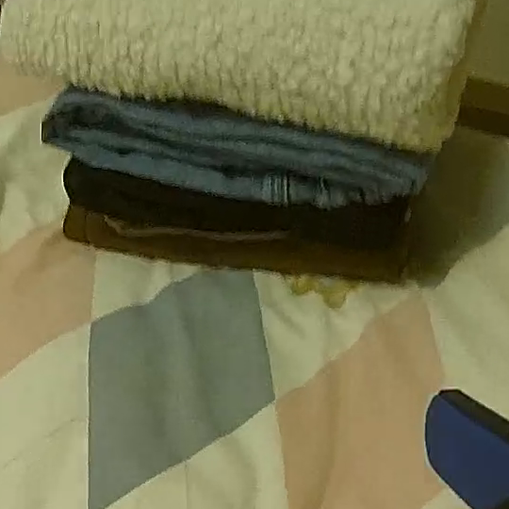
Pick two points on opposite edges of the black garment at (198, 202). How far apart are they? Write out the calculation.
Physical size: about 22.5 cm
Endpoints: (65, 187), (403, 227)
Size in pixels = sqrt((403 - 65)^2 + (227 - 187)^2) = 340 px
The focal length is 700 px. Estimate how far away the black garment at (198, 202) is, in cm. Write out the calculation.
Depth = focal length * physical size / size in pixels = 700 * 22.5 / 340 = 46.3 cm
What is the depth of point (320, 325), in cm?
46.3
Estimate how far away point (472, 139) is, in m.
0.575
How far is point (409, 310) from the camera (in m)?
0.454
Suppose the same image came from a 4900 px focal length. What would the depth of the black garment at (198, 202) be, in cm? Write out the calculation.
Depth = focal length * physical size / size in pixels = 4900 * 22.5 / 340 = 324.3 cm
